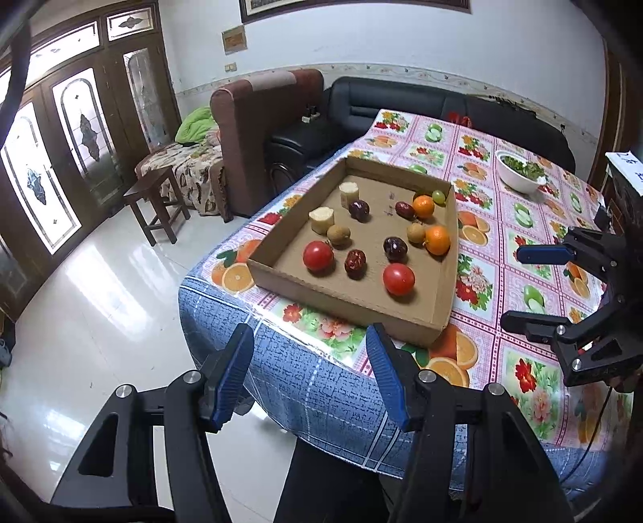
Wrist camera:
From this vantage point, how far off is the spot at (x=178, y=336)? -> It's 1.105 m away.
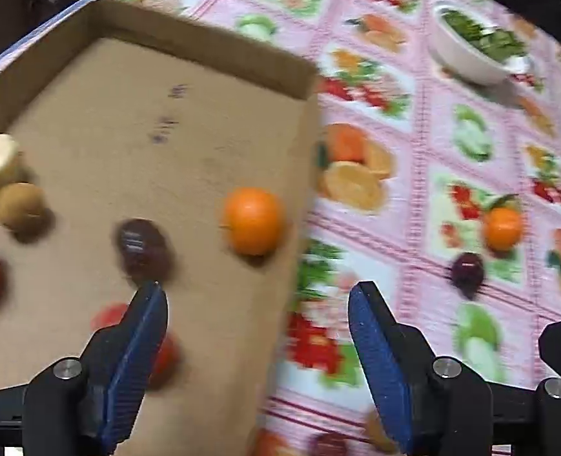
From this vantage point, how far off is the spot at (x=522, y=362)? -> It's 0.235 m away.
